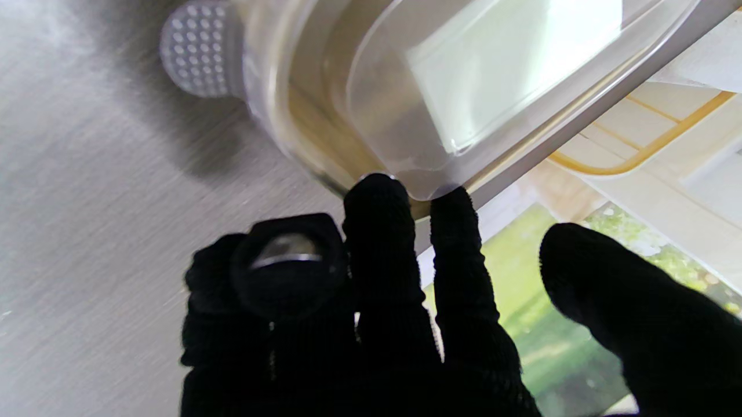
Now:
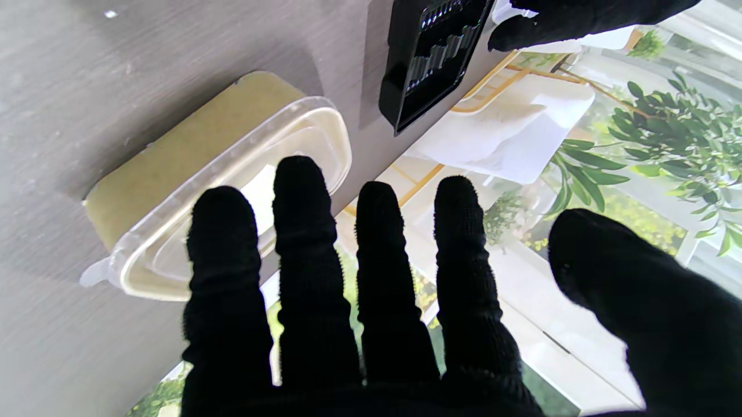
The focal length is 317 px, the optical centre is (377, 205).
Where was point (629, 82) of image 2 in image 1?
out of view
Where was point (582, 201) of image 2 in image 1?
out of view
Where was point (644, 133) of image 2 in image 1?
out of view
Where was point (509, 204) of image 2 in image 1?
out of view
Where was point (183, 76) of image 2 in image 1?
out of view
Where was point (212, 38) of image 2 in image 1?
out of view
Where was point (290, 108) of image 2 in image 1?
out of view
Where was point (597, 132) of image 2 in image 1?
out of view
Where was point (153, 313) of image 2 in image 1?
hidden
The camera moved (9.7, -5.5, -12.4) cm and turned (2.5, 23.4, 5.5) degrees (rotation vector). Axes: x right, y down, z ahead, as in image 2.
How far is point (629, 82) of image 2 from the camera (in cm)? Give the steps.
Match in image 1: out of view, so can't triangulate
Depth: about 62.7 cm
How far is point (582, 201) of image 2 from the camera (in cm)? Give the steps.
Match in image 1: out of view, so can't triangulate
Depth: about 48.8 cm
